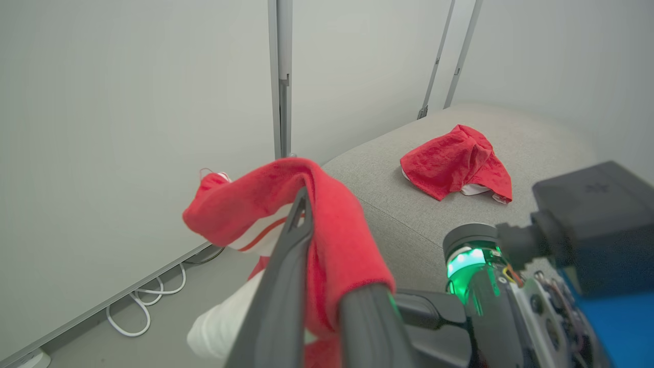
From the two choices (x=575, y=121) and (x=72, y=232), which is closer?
(x=72, y=232)

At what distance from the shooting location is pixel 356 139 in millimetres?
1119

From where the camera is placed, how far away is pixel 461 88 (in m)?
1.37

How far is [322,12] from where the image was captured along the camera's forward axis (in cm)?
69.0

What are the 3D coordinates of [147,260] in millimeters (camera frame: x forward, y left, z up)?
(597, 435, -205)

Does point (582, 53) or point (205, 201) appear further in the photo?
point (582, 53)

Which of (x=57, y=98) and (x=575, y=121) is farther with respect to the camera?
(x=575, y=121)

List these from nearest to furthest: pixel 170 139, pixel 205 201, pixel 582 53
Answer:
pixel 205 201
pixel 170 139
pixel 582 53

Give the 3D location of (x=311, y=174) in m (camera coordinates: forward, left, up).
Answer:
(0.104, 0.006, 0.001)

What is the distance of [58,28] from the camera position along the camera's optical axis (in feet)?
1.12

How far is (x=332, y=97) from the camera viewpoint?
2.873ft

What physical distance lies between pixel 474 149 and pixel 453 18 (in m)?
1.18

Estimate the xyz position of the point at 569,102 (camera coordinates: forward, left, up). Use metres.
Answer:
(1.014, -1.038, 0.314)

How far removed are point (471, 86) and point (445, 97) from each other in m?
0.16

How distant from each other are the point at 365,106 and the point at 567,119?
88.3 centimetres

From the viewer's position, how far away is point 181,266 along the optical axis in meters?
0.72

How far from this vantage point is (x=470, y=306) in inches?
5.03

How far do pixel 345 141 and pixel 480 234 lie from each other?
913 mm

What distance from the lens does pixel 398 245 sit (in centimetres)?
44.4

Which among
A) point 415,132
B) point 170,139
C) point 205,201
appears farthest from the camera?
point 415,132

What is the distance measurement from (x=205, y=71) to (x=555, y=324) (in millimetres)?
627

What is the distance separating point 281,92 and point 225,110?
0.18 m

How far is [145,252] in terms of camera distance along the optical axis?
585 millimetres
